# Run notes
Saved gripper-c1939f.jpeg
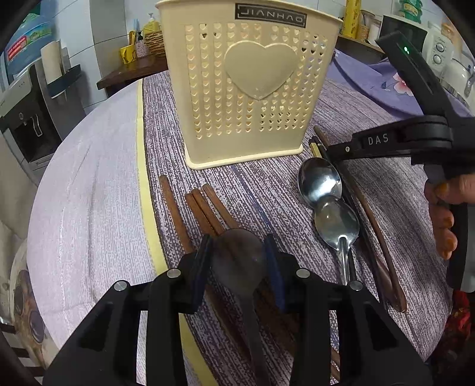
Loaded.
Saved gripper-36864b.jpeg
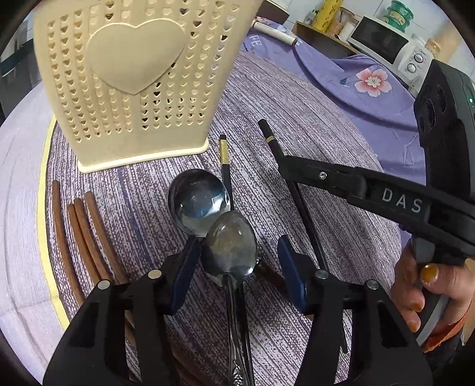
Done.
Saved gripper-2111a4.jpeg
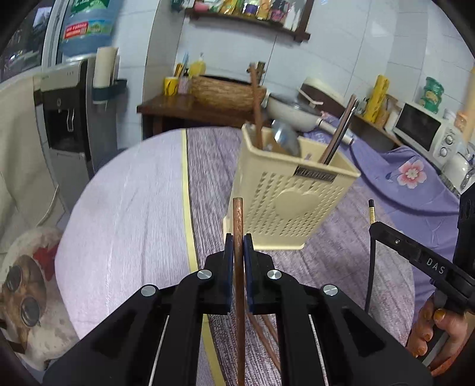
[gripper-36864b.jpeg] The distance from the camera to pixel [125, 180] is 13 cm.
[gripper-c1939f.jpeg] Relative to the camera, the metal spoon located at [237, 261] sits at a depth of 11 cm.
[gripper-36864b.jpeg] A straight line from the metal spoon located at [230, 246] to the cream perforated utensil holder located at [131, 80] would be 12 cm long.
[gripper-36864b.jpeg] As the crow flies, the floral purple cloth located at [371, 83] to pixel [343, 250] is 71 cm.
